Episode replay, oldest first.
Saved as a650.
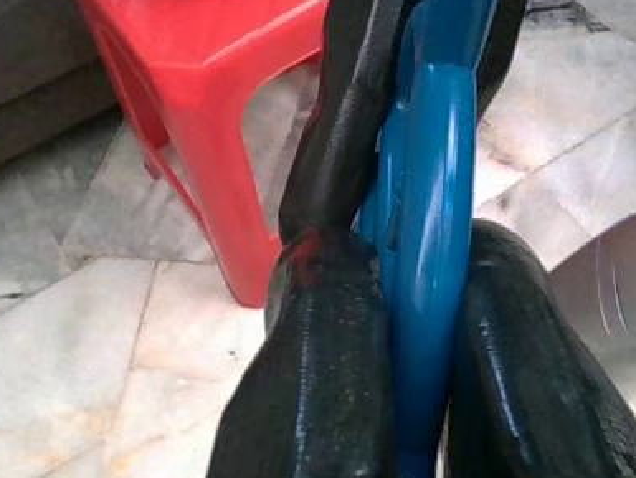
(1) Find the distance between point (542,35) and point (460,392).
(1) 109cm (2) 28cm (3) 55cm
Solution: (1) 109cm
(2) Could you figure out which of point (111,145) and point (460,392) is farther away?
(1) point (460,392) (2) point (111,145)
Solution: (2) point (111,145)
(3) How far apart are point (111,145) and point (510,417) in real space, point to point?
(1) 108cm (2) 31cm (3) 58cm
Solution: (1) 108cm
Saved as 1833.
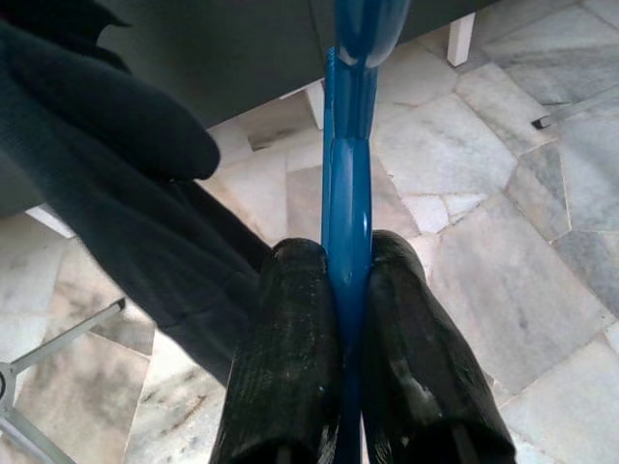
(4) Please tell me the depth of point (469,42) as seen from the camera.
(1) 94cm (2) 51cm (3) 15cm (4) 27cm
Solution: (1) 94cm
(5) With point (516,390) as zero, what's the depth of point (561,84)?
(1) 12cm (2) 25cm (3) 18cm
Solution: (2) 25cm
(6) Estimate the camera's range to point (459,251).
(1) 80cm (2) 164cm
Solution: (1) 80cm
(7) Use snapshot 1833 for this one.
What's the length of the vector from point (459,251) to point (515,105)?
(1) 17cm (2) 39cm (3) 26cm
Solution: (2) 39cm
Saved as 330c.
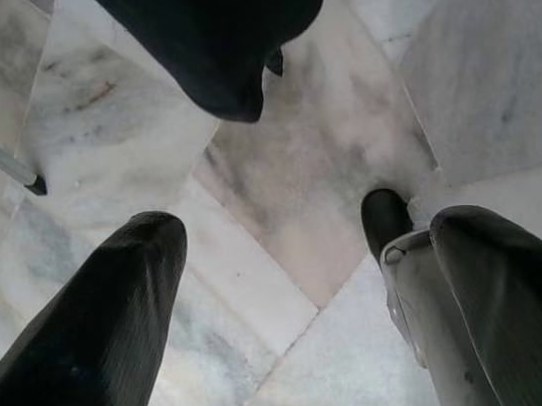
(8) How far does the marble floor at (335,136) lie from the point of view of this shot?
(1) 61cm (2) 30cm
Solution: (1) 61cm
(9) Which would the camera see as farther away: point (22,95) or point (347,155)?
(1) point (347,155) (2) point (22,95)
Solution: (2) point (22,95)
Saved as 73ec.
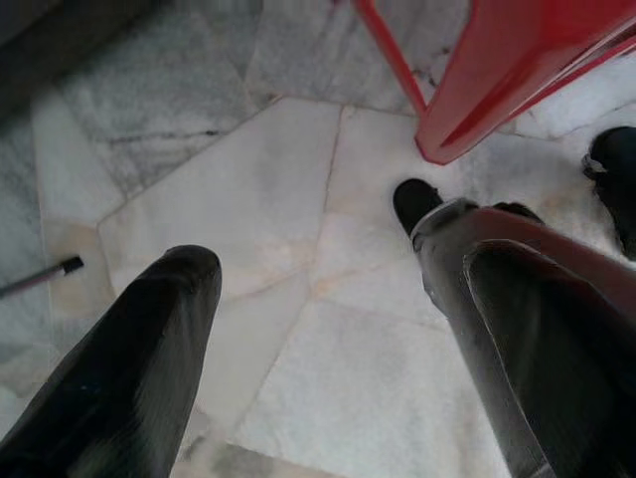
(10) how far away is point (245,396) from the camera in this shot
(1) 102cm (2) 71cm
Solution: (2) 71cm
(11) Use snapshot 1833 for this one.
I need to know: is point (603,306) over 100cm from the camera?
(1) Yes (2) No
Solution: (2) No
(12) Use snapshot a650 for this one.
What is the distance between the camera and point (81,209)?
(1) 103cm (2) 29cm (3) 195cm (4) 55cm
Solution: (1) 103cm
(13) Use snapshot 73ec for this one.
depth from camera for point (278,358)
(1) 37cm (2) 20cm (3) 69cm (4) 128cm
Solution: (3) 69cm
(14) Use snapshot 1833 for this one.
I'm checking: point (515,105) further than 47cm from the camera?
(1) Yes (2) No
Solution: (1) Yes
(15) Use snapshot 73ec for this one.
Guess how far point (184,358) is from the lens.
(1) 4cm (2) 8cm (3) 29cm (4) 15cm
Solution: (2) 8cm
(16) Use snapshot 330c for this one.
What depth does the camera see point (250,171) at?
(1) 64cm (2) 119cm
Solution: (1) 64cm
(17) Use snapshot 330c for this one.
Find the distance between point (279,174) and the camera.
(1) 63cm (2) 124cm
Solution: (1) 63cm
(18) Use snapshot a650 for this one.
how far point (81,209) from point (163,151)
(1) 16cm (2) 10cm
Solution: (1) 16cm
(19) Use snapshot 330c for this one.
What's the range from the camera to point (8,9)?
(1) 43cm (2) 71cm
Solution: (2) 71cm
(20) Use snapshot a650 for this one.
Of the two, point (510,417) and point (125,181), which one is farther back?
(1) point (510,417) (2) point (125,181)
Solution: (2) point (125,181)
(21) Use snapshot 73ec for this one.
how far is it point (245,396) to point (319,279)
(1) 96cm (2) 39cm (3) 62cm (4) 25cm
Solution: (4) 25cm
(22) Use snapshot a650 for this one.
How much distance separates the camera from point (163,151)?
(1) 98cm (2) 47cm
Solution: (1) 98cm
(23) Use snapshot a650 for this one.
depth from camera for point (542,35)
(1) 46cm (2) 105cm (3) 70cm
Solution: (2) 105cm
